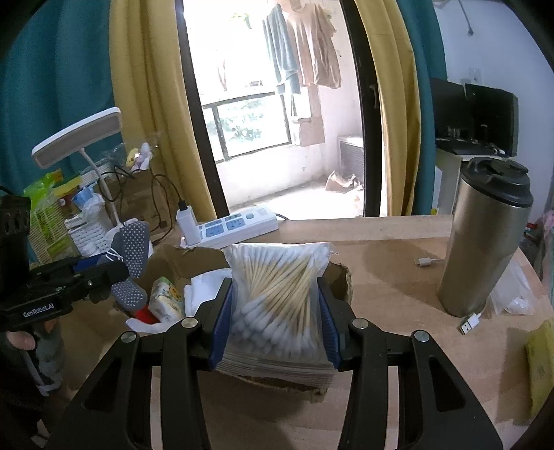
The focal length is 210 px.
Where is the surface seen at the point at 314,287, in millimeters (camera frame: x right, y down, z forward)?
(22, 33, 110)

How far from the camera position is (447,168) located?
762mm

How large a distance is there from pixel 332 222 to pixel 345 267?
0.687 ft

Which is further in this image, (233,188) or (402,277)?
(233,188)

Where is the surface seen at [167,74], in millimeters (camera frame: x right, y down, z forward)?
(-263, -373, 378)

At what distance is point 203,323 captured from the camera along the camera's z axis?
0.259 feet

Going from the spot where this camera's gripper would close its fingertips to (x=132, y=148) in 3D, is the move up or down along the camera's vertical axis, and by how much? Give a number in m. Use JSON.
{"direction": "up", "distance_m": 0.220}

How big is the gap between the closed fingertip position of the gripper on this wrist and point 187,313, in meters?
0.126

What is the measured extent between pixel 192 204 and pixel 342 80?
4.616 ft

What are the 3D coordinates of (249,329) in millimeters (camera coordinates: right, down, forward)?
(-13, 56, 105)

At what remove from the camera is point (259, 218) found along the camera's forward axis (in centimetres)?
40.0

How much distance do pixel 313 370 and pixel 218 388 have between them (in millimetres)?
141

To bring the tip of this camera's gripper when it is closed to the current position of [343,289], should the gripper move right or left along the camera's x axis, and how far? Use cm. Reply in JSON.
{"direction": "right", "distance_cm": 6.9}

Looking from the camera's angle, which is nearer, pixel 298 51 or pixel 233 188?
pixel 298 51

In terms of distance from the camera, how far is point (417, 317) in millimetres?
187

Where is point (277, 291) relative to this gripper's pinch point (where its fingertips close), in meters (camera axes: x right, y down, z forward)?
(0.001, -0.002, -0.019)

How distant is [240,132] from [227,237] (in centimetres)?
199.4

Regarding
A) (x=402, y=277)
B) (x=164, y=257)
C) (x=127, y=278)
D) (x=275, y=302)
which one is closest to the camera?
(x=275, y=302)

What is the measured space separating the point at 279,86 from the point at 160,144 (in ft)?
4.031

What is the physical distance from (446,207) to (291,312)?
1.177 metres

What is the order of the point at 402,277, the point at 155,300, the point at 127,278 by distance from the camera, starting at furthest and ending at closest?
the point at 402,277 → the point at 155,300 → the point at 127,278

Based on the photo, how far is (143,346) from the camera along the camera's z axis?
0.062 meters

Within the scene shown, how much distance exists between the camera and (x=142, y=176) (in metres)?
0.395

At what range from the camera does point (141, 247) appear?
0.542 feet

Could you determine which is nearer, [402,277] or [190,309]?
[190,309]

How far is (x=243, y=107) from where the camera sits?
1944mm

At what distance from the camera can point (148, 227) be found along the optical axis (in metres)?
0.173
